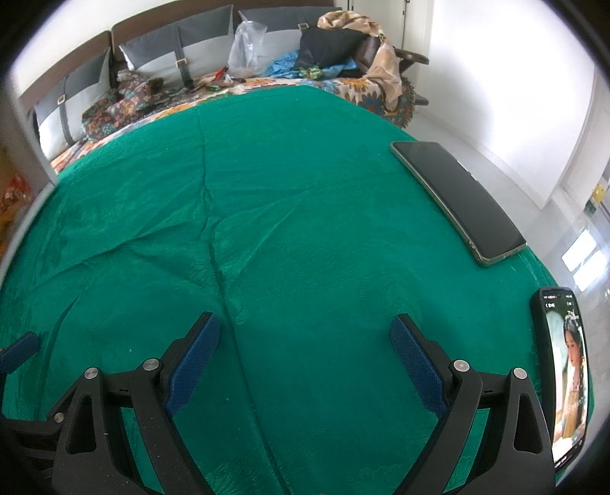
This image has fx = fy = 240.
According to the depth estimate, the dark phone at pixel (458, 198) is 177 mm from the camera.
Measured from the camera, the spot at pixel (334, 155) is 224 mm away.
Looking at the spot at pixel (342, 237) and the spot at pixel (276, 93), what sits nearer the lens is the spot at pixel (342, 237).
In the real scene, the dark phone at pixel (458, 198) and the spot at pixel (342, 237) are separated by 124 mm, point to point.
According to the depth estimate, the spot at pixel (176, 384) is 63 mm from the camera.
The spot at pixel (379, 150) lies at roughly 236 mm from the camera.
